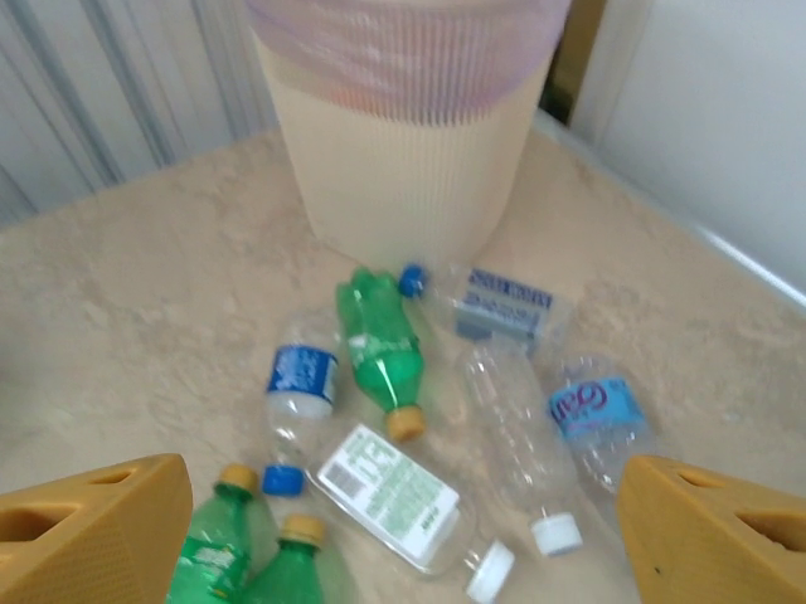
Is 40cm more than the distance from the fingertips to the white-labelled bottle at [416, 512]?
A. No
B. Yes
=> B
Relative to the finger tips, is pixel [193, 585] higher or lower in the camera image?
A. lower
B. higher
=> A
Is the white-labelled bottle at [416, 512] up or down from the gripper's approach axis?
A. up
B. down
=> B
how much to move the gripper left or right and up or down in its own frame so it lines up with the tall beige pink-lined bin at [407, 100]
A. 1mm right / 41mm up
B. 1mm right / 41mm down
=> A
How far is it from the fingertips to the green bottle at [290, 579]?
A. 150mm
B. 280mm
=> B
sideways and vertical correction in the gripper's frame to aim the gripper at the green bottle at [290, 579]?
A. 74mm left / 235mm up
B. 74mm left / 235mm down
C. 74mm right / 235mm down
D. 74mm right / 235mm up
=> B
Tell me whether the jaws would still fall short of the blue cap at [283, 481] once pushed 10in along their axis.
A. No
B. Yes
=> A
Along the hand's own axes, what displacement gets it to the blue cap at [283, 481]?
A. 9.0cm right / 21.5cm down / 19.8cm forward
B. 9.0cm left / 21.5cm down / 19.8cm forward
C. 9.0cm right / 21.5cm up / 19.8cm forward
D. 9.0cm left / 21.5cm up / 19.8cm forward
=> B
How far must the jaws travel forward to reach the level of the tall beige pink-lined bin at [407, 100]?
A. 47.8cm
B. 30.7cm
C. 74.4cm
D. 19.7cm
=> B
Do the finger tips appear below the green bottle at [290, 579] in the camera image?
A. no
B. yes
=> A
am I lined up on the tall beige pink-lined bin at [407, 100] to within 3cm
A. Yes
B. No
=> B
